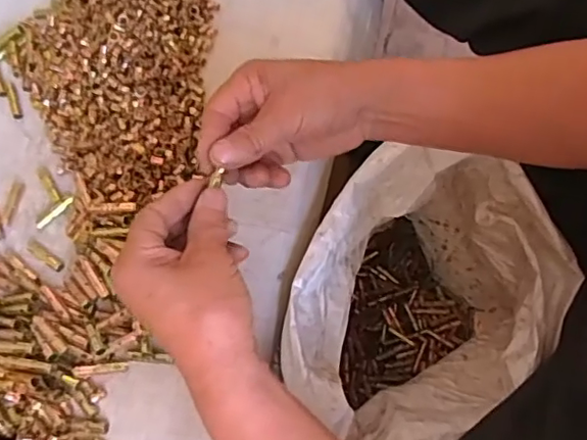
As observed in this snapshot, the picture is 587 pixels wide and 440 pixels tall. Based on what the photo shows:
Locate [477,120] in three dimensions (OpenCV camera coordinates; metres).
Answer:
(0.140, -0.075, 0.418)

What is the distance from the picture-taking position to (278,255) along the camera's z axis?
1.632 ft

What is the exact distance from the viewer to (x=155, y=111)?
0.54 m

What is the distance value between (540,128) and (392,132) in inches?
4.31

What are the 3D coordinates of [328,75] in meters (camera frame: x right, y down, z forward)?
(0.027, -0.105, 0.411)

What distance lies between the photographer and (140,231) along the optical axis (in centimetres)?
37.9

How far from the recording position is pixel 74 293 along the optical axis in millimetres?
514

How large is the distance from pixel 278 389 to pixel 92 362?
0.666ft

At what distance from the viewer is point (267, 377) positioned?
1.163 feet

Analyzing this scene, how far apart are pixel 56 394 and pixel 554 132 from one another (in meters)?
0.44

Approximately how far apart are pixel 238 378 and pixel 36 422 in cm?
22.9

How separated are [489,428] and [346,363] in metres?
0.35

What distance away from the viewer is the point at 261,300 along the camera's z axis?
1.605ft

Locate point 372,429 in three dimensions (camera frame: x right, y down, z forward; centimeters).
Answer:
(7.2, 18.2, 50.8)

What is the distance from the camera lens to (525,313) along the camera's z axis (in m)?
0.54

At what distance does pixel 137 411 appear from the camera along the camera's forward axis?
48.1 cm

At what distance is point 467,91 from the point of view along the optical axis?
1.347ft
